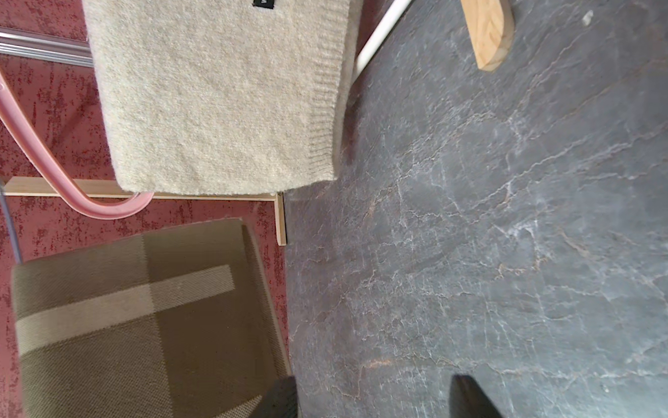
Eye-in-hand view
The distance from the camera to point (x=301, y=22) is 13.0 inches.
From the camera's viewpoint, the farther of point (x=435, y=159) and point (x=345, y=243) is point (x=345, y=243).
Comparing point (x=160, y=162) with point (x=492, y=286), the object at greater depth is point (x=160, y=162).
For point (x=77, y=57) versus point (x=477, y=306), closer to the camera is point (x=477, y=306).
